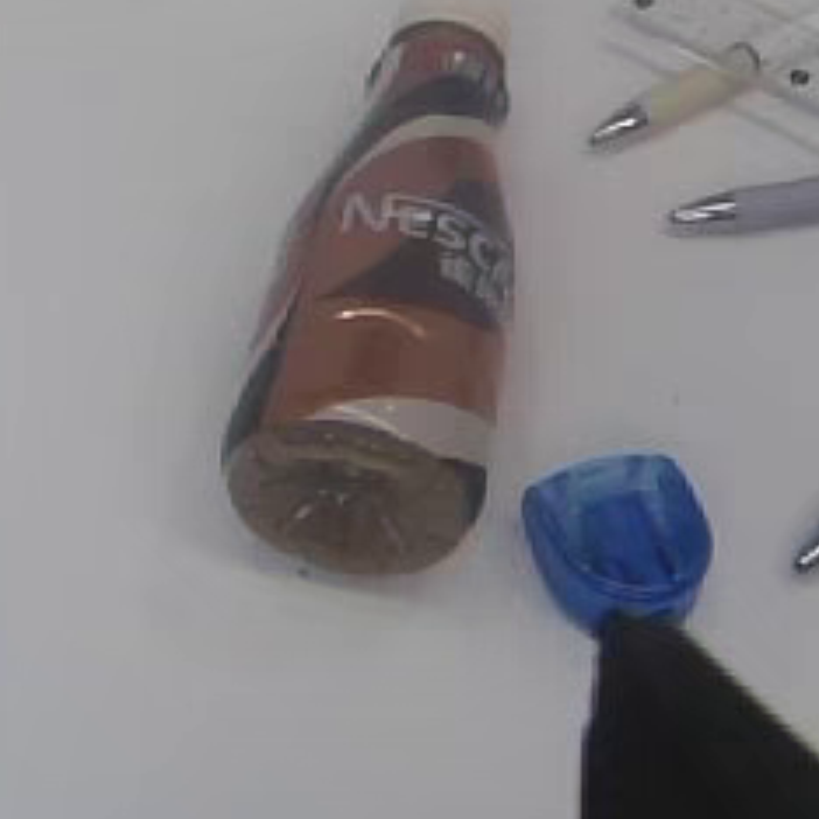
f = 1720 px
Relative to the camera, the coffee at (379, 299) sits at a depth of 37.4 cm.
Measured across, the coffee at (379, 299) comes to 5.4 cm.
